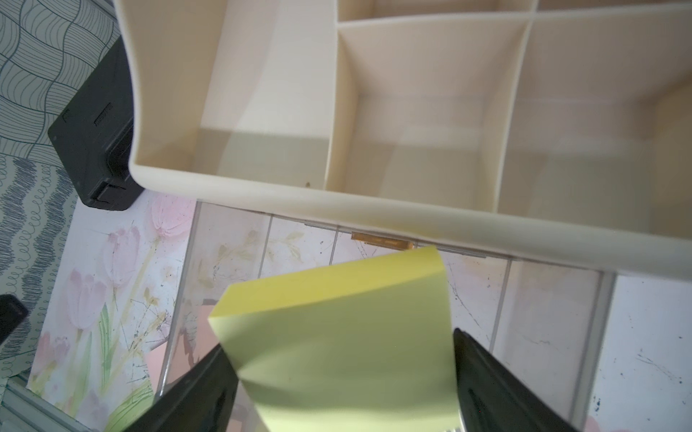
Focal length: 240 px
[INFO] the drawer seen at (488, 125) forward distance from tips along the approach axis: 0.025 meters
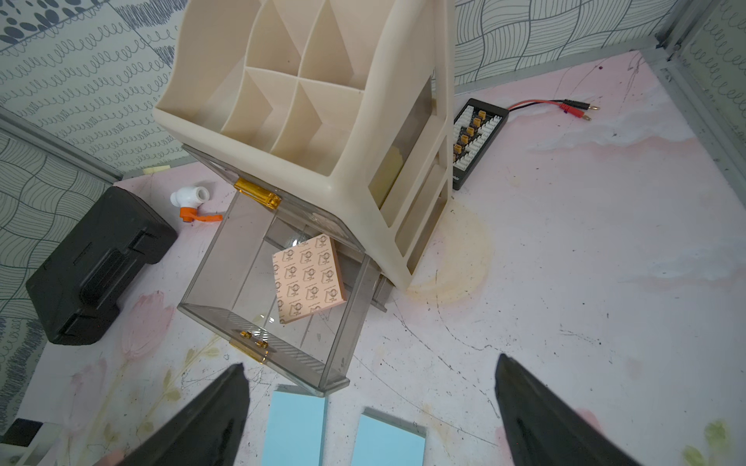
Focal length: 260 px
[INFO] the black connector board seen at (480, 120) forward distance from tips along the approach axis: 0.376 meters
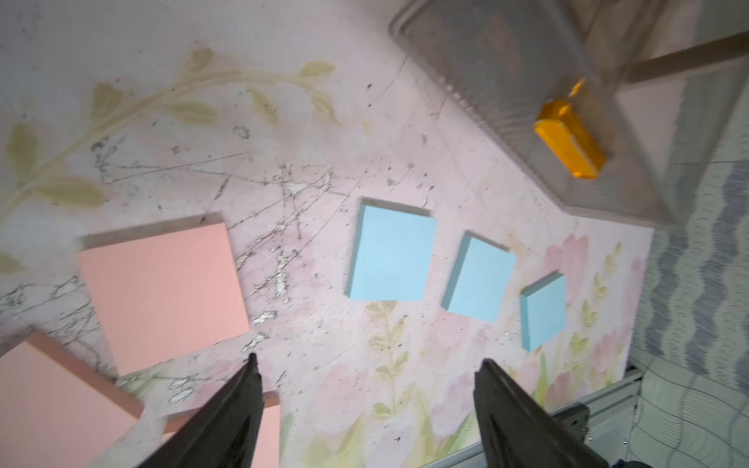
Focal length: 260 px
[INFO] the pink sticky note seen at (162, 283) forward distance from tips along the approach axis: 0.074 meters
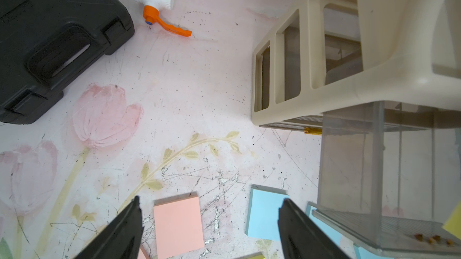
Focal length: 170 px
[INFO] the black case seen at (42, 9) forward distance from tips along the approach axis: 0.223 meters
